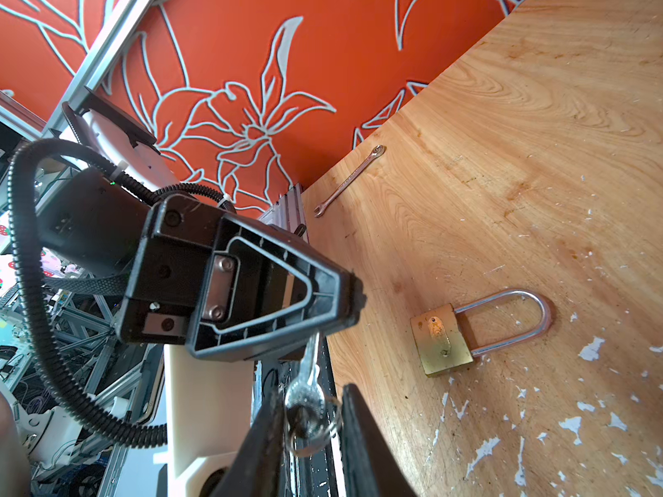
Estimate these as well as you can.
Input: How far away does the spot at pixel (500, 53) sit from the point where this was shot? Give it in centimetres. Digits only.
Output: 46.5
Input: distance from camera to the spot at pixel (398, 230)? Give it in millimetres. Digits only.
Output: 405
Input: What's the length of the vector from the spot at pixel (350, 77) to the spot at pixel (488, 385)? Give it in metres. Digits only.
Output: 0.545
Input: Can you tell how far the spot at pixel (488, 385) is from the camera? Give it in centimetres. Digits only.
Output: 25.2
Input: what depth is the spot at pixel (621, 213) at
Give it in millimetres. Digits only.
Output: 259
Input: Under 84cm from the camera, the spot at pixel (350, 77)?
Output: yes
